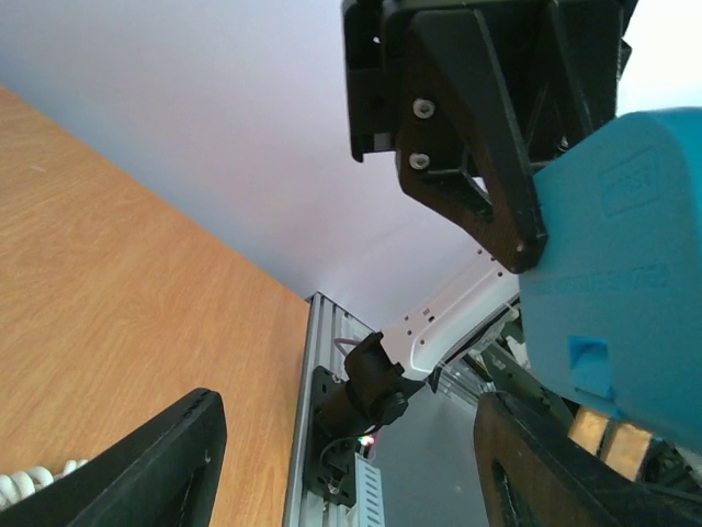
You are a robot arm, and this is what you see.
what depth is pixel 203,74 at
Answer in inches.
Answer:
25.4in.
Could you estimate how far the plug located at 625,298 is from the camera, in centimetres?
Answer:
7.2cm.
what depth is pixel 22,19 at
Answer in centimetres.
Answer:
61.0cm.
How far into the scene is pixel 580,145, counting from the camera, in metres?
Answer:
0.083m.
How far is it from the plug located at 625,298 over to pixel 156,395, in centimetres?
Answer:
44.1cm.
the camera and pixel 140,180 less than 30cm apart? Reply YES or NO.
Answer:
NO.
